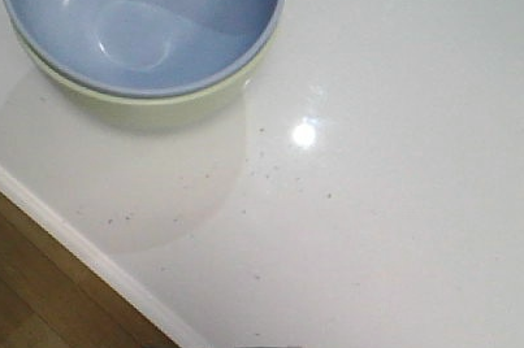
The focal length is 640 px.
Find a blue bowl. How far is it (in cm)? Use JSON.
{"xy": [146, 13], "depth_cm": 36.0}
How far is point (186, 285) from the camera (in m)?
0.313
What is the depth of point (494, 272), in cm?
32.3
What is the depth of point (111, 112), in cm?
31.3
